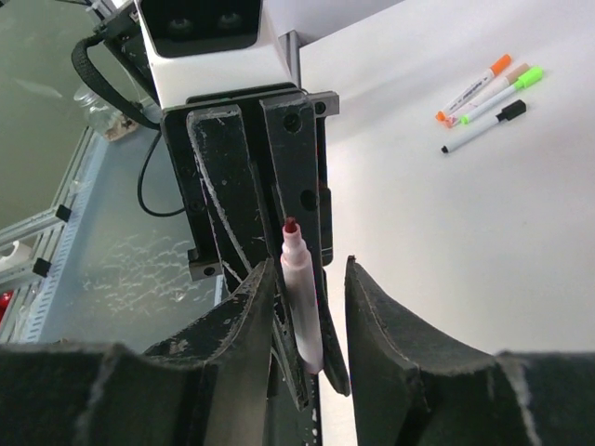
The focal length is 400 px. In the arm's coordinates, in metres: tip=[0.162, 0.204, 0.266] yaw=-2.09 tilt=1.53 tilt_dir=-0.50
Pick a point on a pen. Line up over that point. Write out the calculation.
Pen: at (515, 109)
Where the gripper would land: (310, 268)
Offset right in the picture ~ 0.147 m
Offset up in the picture ~ 0.301 m
Picture right, in the arm's axes = (cos(yaw), sin(yaw)) = (cos(-2.09), sin(-2.09)) = (-0.496, -0.868)
Picture up, in the arm's axes = (-sin(yaw), cos(yaw)) = (0.868, -0.496)
Move = offset right * picture right + offset up * picture up = 0.147 * (-0.496, -0.868) + 0.301 * (0.868, -0.496) = (0.188, -0.277) m
Target = tip + move = (0.162, 0.204) + (0.188, -0.277) = (0.350, -0.073) m
Length of the move = sqrt(0.188**2 + (-0.277)**2) = 0.335 m
Lined up before the move (within 0.02 m)? 0.335 >= 0.02, so no
